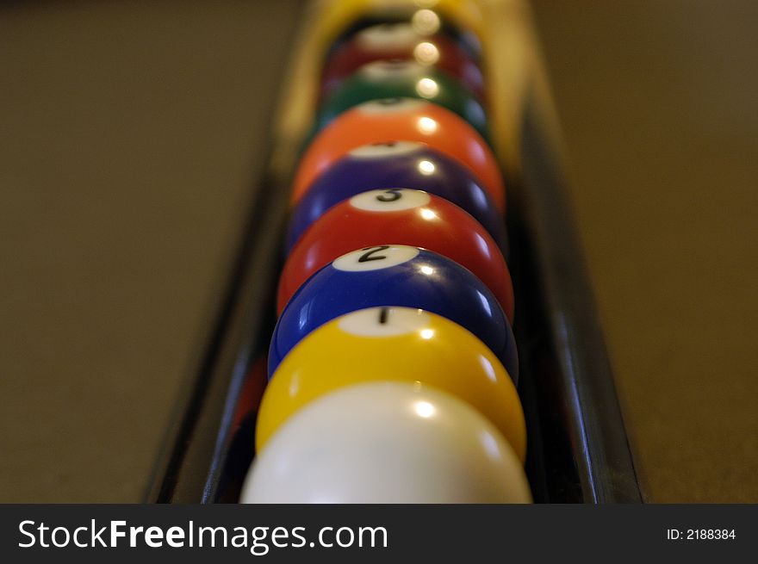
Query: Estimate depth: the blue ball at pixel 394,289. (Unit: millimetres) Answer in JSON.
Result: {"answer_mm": 313}
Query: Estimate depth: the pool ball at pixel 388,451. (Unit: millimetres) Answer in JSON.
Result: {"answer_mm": 269}
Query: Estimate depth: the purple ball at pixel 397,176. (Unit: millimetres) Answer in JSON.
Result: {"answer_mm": 365}
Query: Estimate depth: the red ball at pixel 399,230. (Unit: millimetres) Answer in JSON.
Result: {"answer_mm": 338}
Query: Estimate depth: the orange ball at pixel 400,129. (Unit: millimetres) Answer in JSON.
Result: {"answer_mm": 398}
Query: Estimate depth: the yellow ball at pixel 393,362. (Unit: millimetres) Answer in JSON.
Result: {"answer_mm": 292}
